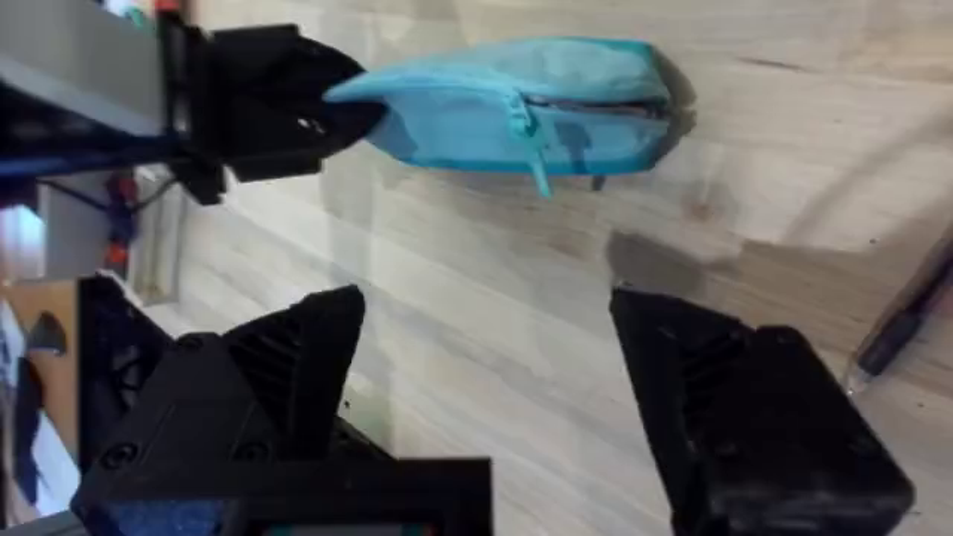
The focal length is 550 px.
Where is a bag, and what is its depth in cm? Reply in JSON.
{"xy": [544, 106], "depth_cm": 27.9}
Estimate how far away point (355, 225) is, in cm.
50.0
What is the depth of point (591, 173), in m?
0.331
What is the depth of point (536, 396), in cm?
40.0
